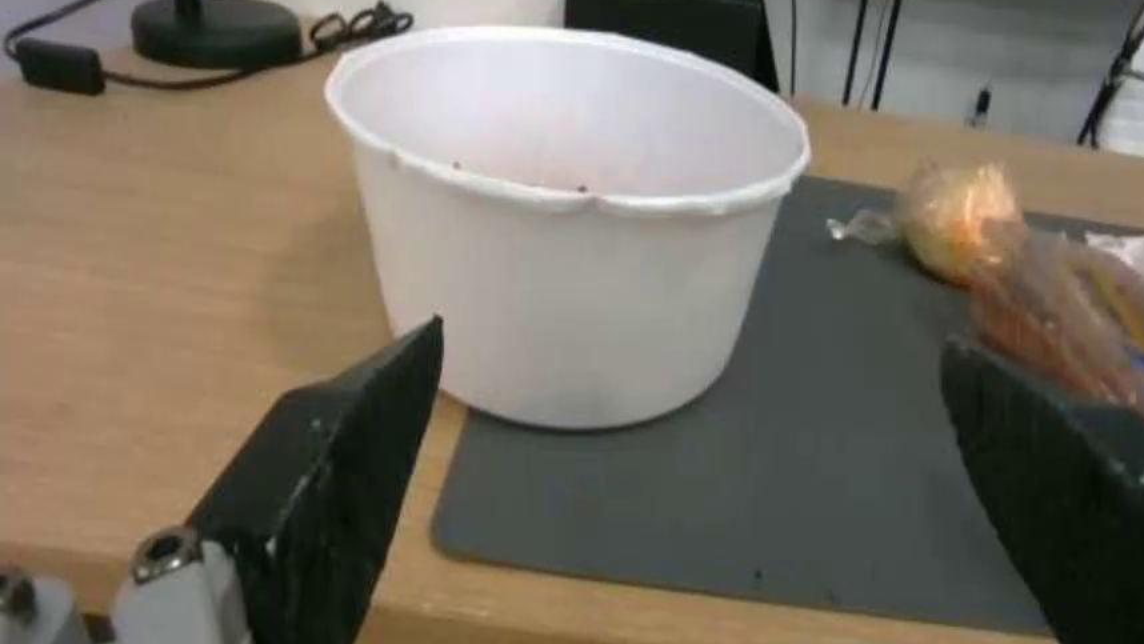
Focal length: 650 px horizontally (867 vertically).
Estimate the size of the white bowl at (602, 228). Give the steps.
True size ≈ 17.8 cm
Opposite edges: (370, 228), (771, 228)
Apparent size = 771 − 370 = 401 px
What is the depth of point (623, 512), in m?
0.271
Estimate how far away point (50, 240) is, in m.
0.363
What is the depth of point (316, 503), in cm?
8.4
